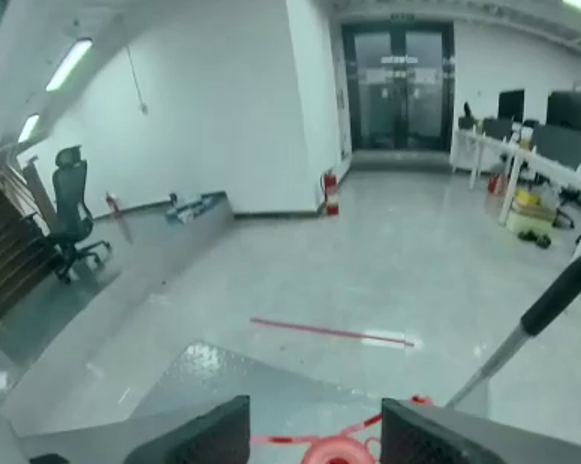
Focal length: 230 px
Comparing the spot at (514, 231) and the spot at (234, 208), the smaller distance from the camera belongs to the spot at (514, 231).
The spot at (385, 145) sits 3.97 m from the camera.
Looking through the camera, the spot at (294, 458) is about 0.42 m away.
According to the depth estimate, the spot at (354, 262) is 1.55 m from the camera.
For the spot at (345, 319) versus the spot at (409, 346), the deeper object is the spot at (345, 319).
